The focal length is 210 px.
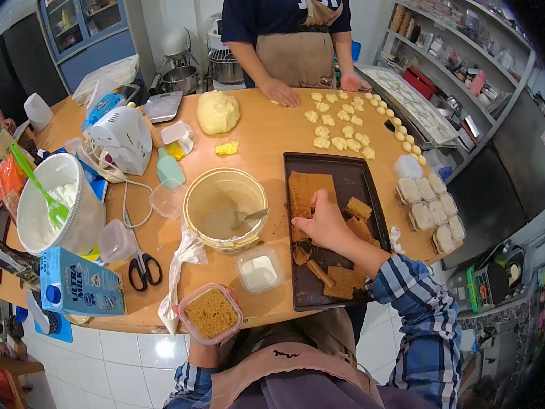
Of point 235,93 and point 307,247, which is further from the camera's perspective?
point 235,93

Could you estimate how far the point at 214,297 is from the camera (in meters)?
0.269

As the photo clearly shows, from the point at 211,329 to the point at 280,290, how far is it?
16.0 cm

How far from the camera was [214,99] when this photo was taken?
56.4 cm

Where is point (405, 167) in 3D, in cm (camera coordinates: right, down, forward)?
(40.0, -11.0, 52.9)

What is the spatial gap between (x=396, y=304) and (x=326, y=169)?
0.357 meters

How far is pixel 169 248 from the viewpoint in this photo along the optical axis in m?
0.389

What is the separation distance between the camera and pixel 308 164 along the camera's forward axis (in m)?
0.513

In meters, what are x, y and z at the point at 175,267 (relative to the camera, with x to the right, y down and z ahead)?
(-0.186, 0.124, 0.364)

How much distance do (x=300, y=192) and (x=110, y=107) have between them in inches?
27.54

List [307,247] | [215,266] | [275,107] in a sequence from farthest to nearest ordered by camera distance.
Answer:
1. [275,107]
2. [307,247]
3. [215,266]

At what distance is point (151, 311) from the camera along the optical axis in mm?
319

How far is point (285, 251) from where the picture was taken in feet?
1.338

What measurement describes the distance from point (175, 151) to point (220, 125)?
146mm

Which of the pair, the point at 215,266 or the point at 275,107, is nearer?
the point at 215,266

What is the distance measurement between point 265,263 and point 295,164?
0.252 metres

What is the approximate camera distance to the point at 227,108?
55.4 centimetres

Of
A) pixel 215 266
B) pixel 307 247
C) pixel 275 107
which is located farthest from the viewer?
pixel 275 107

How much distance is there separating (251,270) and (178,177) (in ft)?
0.912

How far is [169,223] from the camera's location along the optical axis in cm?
41.5

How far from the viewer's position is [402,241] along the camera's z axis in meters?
0.453

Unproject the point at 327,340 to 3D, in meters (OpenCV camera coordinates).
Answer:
(0.153, 0.358, 0.458)
